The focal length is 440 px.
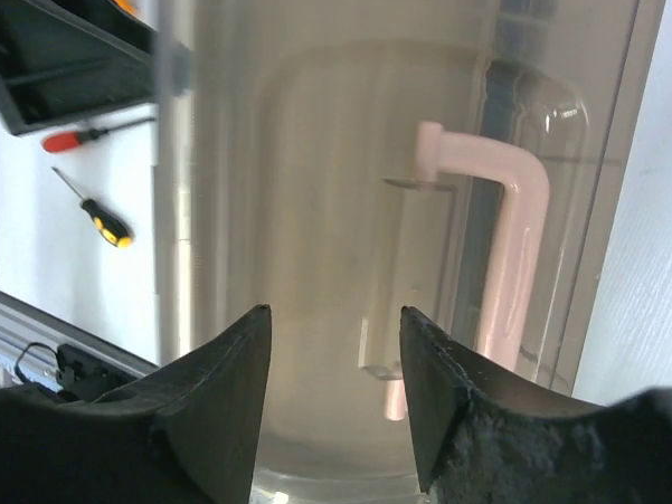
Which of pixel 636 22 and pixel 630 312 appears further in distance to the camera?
pixel 630 312

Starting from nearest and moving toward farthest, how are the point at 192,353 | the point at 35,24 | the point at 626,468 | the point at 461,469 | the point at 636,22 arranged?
the point at 626,468 → the point at 461,469 → the point at 192,353 → the point at 35,24 → the point at 636,22

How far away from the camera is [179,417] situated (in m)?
0.063

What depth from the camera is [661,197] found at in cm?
35.4

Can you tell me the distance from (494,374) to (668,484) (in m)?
0.055

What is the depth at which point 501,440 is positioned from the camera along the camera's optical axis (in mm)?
56

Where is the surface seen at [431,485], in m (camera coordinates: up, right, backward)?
(-0.052, 0.021, -0.098)

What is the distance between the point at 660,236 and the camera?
359mm

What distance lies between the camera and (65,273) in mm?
599

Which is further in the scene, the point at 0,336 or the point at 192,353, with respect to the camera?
the point at 0,336

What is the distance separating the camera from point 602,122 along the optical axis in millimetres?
329

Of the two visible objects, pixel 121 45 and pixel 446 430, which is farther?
pixel 121 45

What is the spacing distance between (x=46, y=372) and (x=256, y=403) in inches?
27.24

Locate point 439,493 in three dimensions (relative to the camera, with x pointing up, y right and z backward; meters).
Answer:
(-0.050, 0.021, -0.090)

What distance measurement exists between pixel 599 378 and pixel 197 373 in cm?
41.6

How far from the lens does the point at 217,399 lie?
3.23 inches

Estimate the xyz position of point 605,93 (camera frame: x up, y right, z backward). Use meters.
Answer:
(0.117, 0.199, -0.325)

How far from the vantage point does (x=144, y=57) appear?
0.229 metres

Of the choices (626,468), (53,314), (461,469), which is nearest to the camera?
(626,468)

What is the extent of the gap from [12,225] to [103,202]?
0.575 ft

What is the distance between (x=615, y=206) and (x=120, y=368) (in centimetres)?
60.1

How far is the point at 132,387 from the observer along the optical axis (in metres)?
0.080

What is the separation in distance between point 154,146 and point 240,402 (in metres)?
0.478
